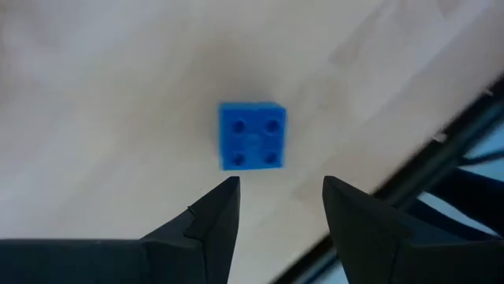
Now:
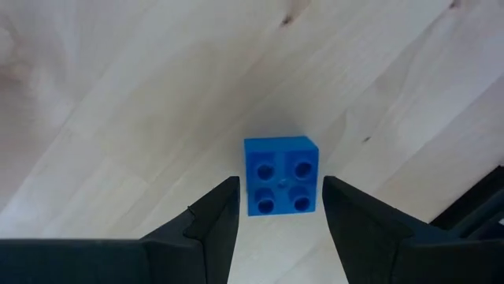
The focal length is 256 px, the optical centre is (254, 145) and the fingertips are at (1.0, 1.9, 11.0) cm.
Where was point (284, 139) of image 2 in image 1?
[254, 104]
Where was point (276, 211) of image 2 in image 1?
[248, 164]
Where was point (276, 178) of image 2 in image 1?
[248, 137]
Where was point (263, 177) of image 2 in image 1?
[236, 135]
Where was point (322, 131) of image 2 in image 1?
[286, 96]
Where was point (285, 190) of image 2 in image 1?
[256, 146]
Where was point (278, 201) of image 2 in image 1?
[249, 156]
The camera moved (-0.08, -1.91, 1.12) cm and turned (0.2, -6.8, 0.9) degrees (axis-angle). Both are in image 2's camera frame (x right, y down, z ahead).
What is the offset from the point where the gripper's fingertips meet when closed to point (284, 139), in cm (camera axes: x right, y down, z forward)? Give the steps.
Same point in image 1: (254, 104)
Lens distortion: small
Without the rotation = (254, 104) rotated by (-0.2, 6.8, -0.9) degrees = (284, 104)
Parallax in y = 104 - 139 = -35 px
Pixels from centre = 104 - 145 = -41 px
Depth = (focal length * move down - pixels from centre * move ahead) / parallax = (256 * (-1.91) - (-41) * 1.12) / (-35) = (-488.96 - (-45.92)) / (-35) = -443.04 / (-35) = 12.7 cm
Right of the camera = (x - centre x) * depth / focal length = (284 - 254) * 12.7 / 256 = 1.5 cm
Down from the camera = (y - centre y) * depth / focal length = (139 - 145) * 12.7 / 256 = -0.3 cm
From the fingertips = (right, down, depth) - fingertips = (1.5, -0.3, 12.7) - (1.0, 1.9, 11.0) = (0.5, -2.2, 1.7) cm
Is that point where the fingertips would close? no
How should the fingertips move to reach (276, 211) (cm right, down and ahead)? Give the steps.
Same point in image 1: (248, 164)
Lens distortion: small
Without the rotation = (248, 164) rotated by (-0.2, 6.8, -0.9) degrees = (279, 165)
Parallax in y = 165 - 211 = -46 px
Pixels from centre = 165 - 145 = 20 px
Depth = (focal length * move down - pixels from centre * move ahead) / parallax = (256 * (-1.91) - 20 * 1.12) / (-46) = (-488.96 - 22.4) / (-46) = -511.36 / (-46) = 11.1 cm
Right of the camera = (x - centre x) * depth / focal length = (276 - 254) * 11.1 / 256 = 1.0 cm
Down from the camera = (y - centre y) * depth / focal length = (211 - 145) * 11.1 / 256 = 2.9 cm
From the fingertips = (right, down, depth) - fingertips = (1.0, 2.9, 11.1) - (1.0, 1.9, 11.0) = (0.0, 1.0, 0.1) cm
Is that point where the fingertips would close? yes
